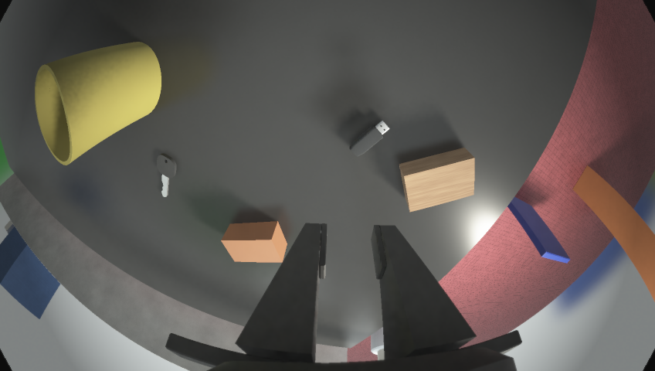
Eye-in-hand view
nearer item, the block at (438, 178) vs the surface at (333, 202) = The block at (438, 178).
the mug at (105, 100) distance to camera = 8.9 cm.
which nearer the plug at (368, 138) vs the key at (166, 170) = The plug.
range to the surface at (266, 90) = 14.7 cm.
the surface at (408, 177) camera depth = 15.6 cm.
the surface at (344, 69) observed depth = 13.6 cm.
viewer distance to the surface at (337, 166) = 17.7 cm.
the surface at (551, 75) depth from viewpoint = 10.9 cm.
